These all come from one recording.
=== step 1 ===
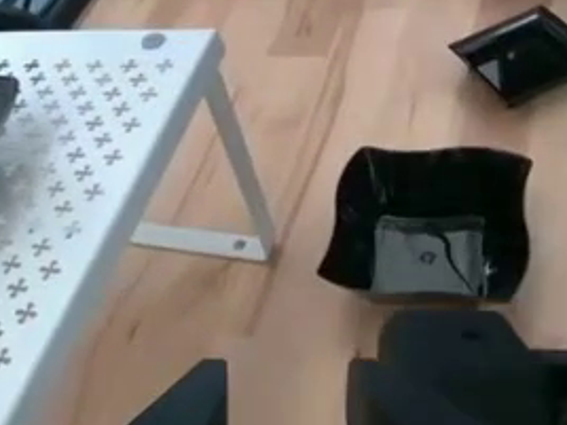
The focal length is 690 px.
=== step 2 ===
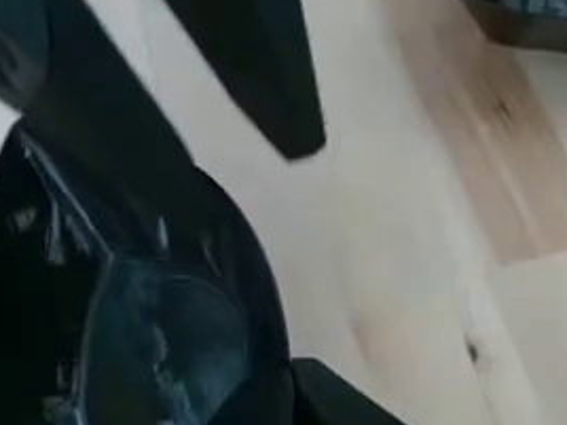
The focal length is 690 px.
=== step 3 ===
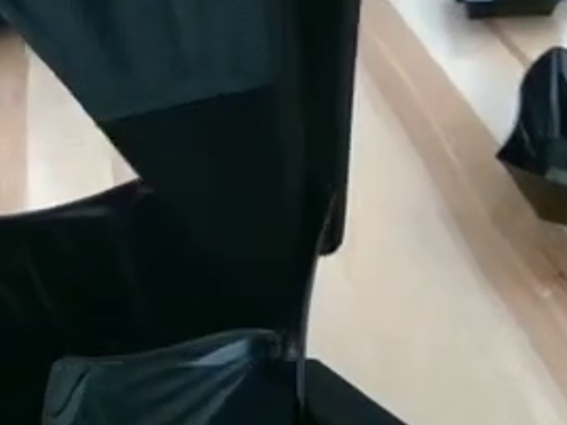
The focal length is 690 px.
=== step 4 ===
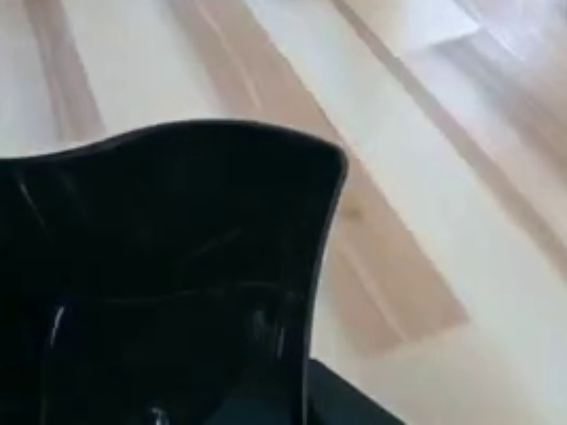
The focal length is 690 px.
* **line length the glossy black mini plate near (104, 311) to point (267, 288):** 3.5 centimetres.
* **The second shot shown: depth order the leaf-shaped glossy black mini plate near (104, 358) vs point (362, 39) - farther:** Point (362, 39).
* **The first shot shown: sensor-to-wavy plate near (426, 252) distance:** 34.9 centimetres.
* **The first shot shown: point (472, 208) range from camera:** 35.5 centimetres.
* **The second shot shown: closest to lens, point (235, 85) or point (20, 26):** Point (20, 26).
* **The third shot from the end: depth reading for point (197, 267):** 11.6 centimetres.
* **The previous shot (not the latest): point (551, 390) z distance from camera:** 23.2 centimetres.
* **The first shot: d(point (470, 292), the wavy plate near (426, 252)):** 3.2 centimetres.
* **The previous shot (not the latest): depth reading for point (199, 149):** 10.1 centimetres.
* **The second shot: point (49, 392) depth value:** 12.4 centimetres.
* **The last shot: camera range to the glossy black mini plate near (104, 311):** 13.8 centimetres.
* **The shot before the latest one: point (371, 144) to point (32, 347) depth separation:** 19.5 centimetres.
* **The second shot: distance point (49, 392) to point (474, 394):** 13.7 centimetres.
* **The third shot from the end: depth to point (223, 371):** 11.6 centimetres.
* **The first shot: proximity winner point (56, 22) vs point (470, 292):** Point (470, 292).
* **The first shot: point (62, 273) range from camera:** 20.5 centimetres.
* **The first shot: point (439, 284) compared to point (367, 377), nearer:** Point (367, 377).
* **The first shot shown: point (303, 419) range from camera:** 30.4 centimetres.
